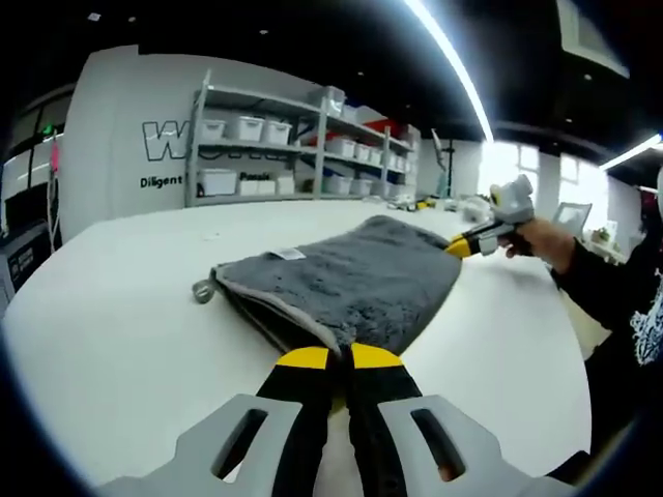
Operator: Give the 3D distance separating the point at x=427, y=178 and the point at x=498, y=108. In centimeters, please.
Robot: ~278.8 centimeters
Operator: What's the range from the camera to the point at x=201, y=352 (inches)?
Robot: ~4.6 inches
